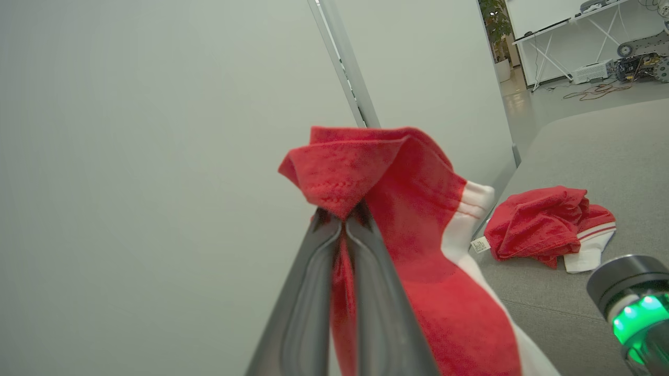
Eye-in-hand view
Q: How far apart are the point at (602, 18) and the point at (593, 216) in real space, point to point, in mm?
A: 3652
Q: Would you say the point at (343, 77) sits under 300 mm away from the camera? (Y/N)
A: N
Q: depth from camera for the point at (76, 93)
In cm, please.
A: 32.5
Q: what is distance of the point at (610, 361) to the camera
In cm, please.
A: 33.0
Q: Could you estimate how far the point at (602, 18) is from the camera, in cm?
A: 257.0
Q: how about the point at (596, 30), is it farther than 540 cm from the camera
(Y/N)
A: N
